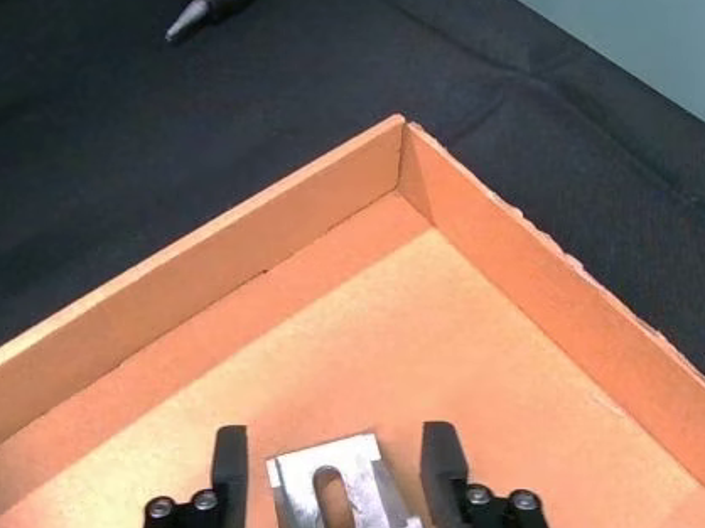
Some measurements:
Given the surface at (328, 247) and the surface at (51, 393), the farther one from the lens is the surface at (328, 247).
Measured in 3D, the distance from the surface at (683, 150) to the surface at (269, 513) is 22.7 cm.
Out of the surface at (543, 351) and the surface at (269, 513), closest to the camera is the surface at (269, 513).
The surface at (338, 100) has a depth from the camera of 30.7 cm.
